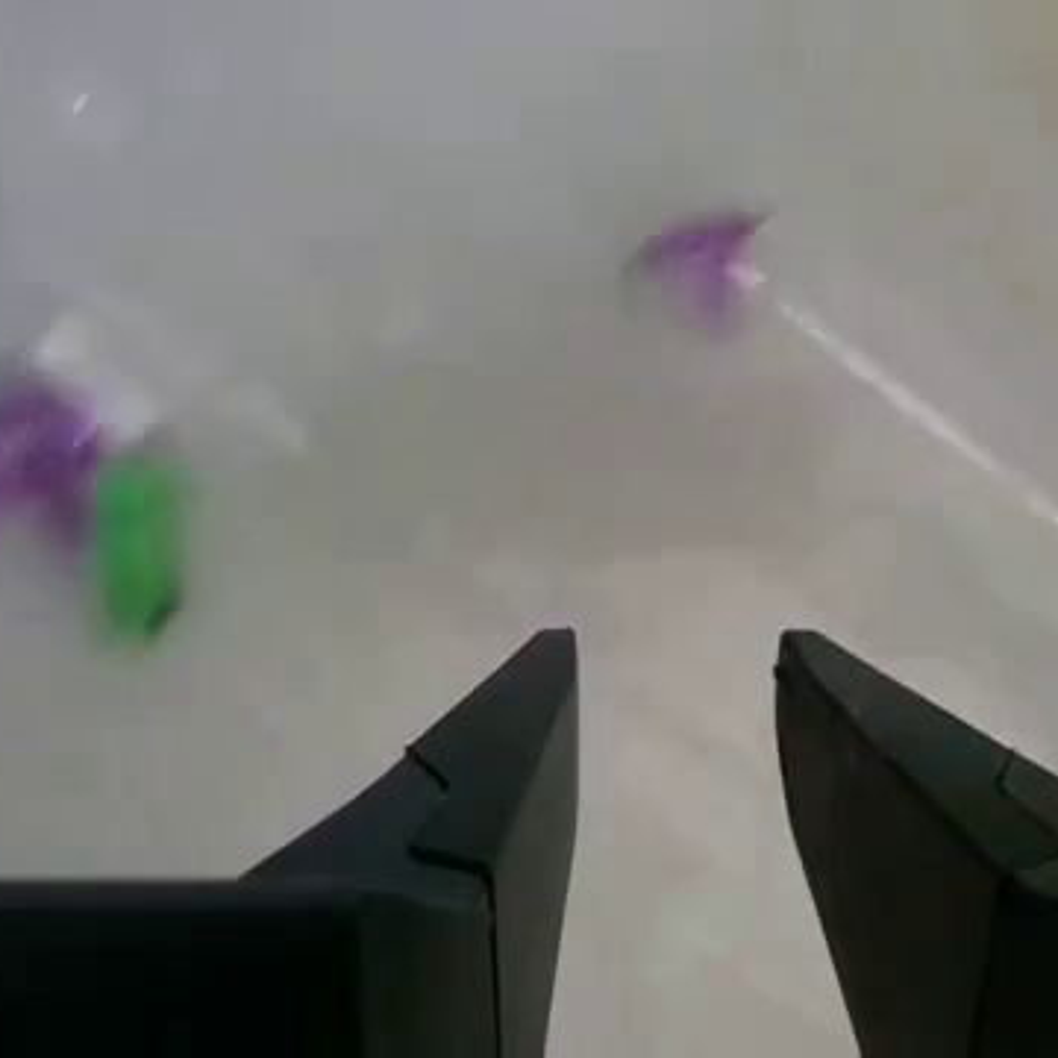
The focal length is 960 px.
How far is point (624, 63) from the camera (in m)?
0.172
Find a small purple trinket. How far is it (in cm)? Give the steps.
Pixel: (689, 254)
Endpoints: (643, 246), (736, 273)
Span in the image = √((736 - 643)² + (273 - 246)²) = 97 px
True span ≈ 1.8 cm
Depth = focal length × true span / span in the image = 960 × 1.8 / 97 = 17.8 cm
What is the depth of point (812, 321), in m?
0.183
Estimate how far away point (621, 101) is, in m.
0.173
